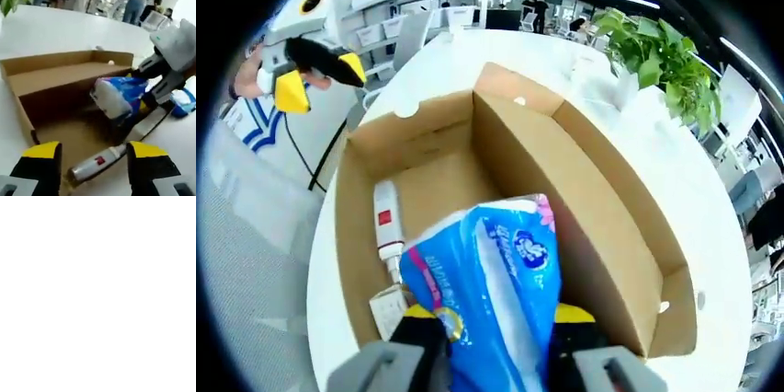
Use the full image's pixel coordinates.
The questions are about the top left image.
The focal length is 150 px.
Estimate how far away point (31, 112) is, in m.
0.237
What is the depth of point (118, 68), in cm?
37.6
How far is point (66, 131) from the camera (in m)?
0.274
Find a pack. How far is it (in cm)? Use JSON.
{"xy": [118, 96], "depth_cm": 25.2}
